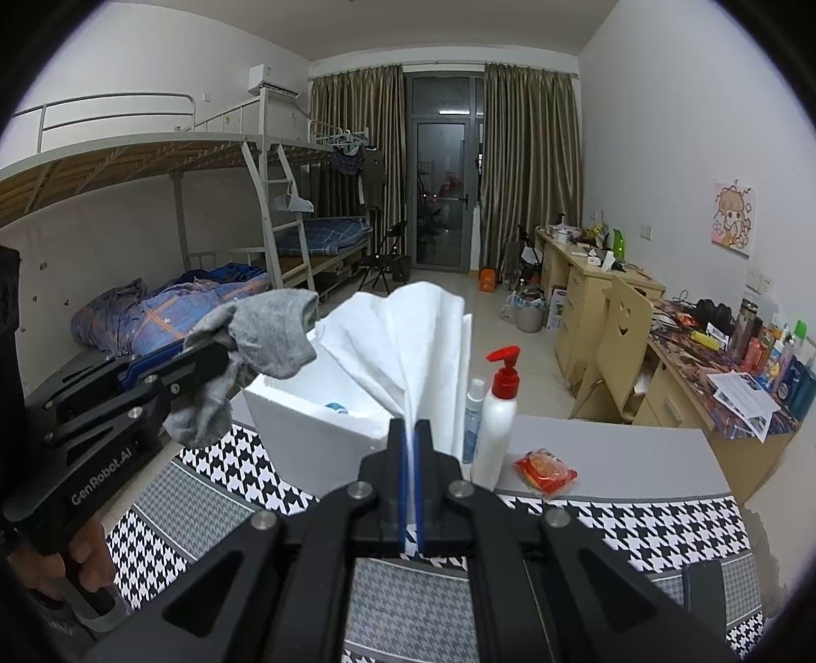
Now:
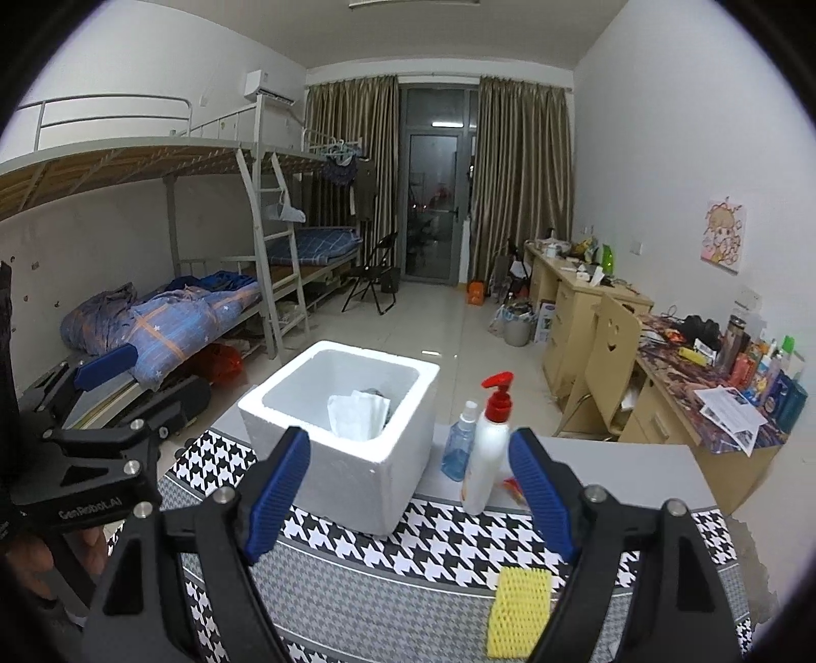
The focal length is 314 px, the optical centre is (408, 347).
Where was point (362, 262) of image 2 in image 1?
[373, 251]
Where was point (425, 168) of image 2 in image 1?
[433, 156]
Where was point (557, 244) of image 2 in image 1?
[567, 229]
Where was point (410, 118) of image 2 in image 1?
[416, 106]
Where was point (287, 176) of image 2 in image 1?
[294, 168]
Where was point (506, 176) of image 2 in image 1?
[515, 163]
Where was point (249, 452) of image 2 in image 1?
[255, 436]
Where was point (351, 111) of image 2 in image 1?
[356, 101]
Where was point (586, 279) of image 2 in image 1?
[597, 264]
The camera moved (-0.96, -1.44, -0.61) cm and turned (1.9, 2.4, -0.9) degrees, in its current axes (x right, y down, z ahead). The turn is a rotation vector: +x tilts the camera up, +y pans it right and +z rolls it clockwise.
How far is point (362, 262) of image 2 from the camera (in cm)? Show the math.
Match in image 1: (373, 251)
Lens distortion: small
With the camera's turn undone = (373, 251) rotated by (-1.9, -2.4, 0.9) degrees = (361, 261)
Shift in x = 361 - 362 = -1 px, too small to triangulate
Estimated depth ~ 382.0 cm
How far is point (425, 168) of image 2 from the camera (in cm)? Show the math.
Match in image 1: (433, 156)
Lens distortion: too large to triangulate
Estimated depth ~ 339.0 cm
